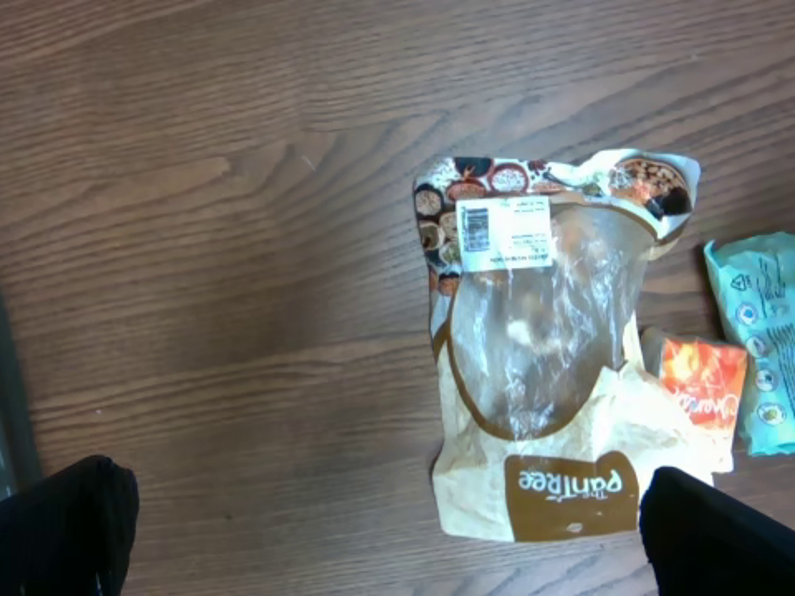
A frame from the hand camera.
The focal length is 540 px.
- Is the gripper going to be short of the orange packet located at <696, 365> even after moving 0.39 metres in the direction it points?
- no
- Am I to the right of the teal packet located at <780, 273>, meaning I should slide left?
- no
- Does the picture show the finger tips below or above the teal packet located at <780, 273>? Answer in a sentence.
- In the picture, the finger tips are below the teal packet located at <780, 273>.
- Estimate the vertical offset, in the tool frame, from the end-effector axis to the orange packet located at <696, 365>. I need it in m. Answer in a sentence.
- You'd move 0.089 metres down.
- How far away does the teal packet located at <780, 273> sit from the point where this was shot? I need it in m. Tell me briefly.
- Roughly 0.296 metres from the viewpoint.
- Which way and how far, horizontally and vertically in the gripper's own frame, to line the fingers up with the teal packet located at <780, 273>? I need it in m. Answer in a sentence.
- Shift 0.222 metres to the right and 0.045 metres down.
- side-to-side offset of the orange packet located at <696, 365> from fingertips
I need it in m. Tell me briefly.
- Best guess: 0.172 metres to the right.
